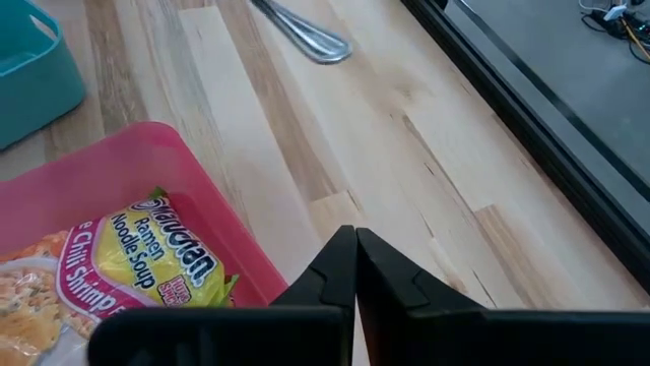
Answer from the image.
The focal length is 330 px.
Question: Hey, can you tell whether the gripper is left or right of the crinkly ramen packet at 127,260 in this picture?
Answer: Right

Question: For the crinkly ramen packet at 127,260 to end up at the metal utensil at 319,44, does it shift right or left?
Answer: Right

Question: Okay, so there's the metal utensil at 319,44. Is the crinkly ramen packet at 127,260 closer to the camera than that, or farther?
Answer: Closer

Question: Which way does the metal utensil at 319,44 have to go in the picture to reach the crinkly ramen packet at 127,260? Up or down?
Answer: Down

